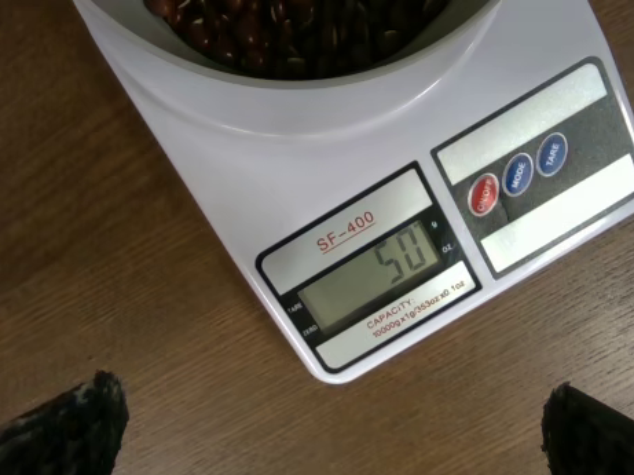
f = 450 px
The scale at column 395, row 183 sits 15.9 centimetres from the camera.
The lateral move that lines the hand up with the scale at column 395, row 183 is 1.9 centimetres right.
The gripper, to aim squarely at the scale at column 395, row 183, must move in the image up.
